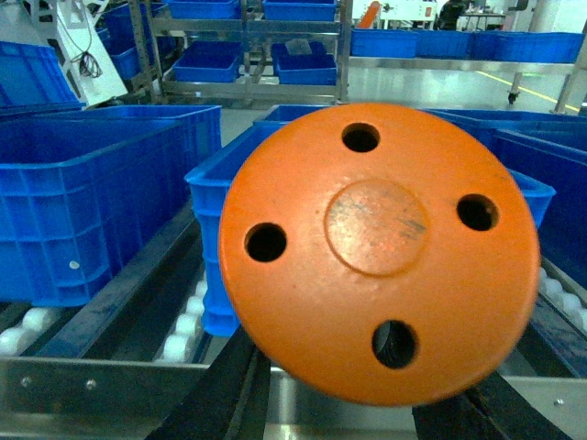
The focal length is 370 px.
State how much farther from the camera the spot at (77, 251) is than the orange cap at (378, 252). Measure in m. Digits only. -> 0.314
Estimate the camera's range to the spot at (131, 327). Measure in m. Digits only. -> 0.397
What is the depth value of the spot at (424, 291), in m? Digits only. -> 0.074
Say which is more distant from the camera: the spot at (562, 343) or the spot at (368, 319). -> spot at (562, 343)
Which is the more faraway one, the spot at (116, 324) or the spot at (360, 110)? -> spot at (116, 324)
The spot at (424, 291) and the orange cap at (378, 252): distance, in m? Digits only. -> 0.012
